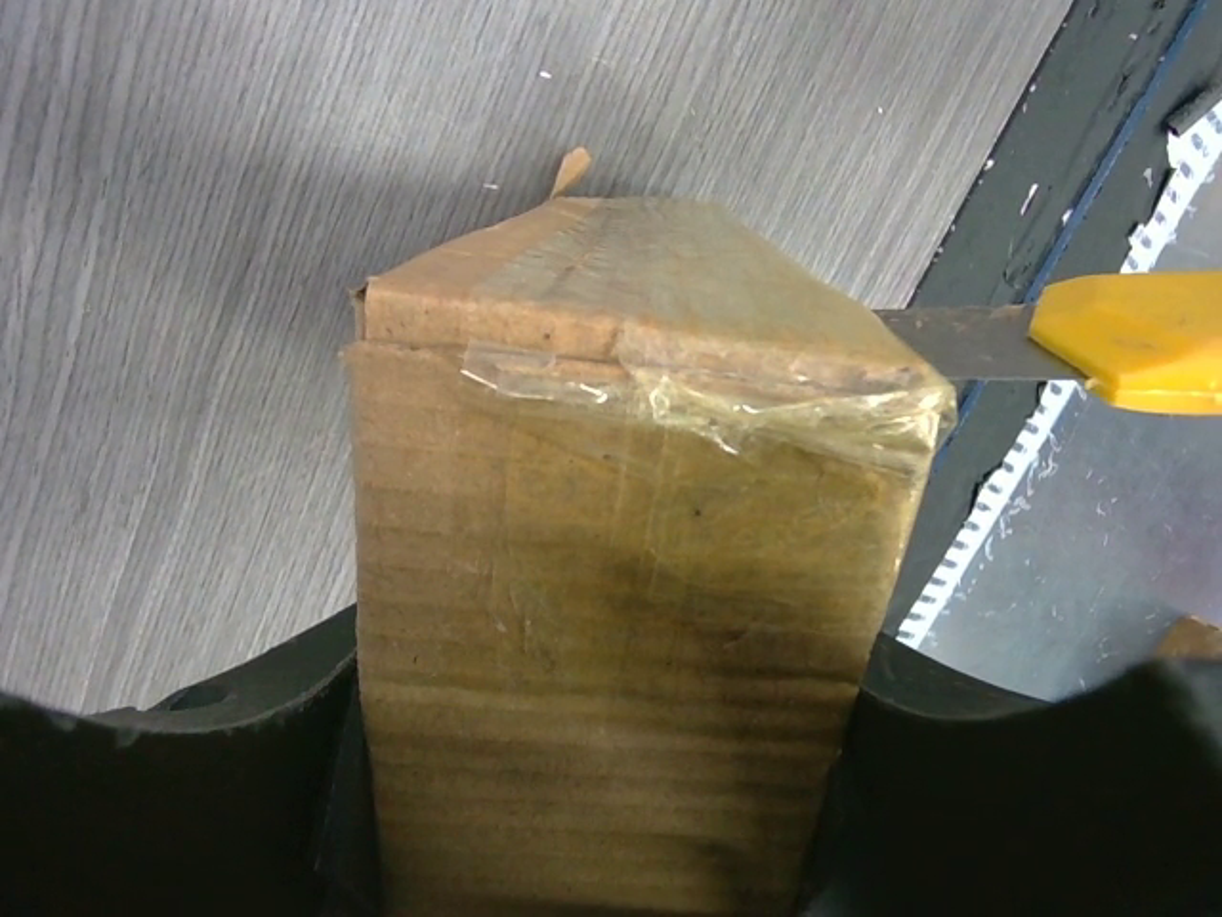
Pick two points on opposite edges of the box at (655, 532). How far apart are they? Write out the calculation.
Actual size ~ 5.2 cm
Opposite edges: (358, 532), (909, 532)
Size in pixels = 909 - 358 = 551 px
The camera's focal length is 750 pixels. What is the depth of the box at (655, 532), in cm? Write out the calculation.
Depth = focal length * actual size / size in pixels = 750 * 5.2 / 551 = 7.1 cm
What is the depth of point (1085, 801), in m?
0.042
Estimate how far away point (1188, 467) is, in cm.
43.8
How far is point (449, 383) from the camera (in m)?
0.065
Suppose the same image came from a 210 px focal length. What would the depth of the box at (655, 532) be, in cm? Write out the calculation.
Depth = focal length * actual size / size in pixels = 210 * 5.2 / 551 = 2.0 cm
